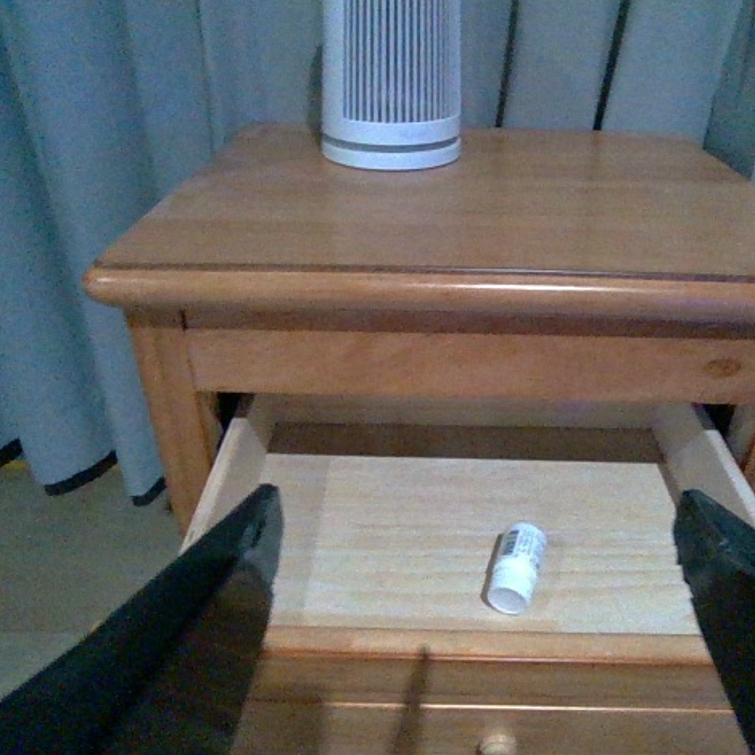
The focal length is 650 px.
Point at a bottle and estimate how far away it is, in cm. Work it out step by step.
Location: (515, 565)
Edge pixels: (504, 611), (530, 524)
Span in the image = √((530 − 504)² + (611 − 524)²) = 91 px
True span ≈ 6.1 cm
Depth = focal length × true span ÷ span in the image = 650 × 6.1 ÷ 91 = 43.6 cm
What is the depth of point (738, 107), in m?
0.669
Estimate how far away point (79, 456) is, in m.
0.881
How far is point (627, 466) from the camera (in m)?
0.541
